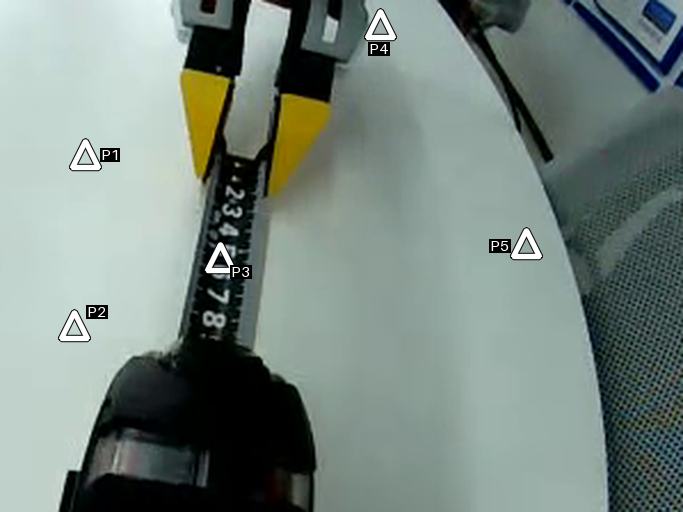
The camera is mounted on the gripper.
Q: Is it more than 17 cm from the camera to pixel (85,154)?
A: Yes.
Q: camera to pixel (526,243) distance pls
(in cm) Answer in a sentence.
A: In this image, the depth of pixel (526,243) is roughly 29.1 cm.
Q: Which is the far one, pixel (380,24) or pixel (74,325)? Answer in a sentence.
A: Depth comparison of pixel (380,24) and pixel (74,325): the farther is pixel (380,24).
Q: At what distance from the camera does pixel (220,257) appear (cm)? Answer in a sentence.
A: The distance between the camera and pixel (220,257) comes out to 19.9 cm.
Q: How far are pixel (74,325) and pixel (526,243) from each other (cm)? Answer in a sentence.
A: The Euclidean distance from pixel (74,325) to pixel (526,243) measures 25.5 cm.
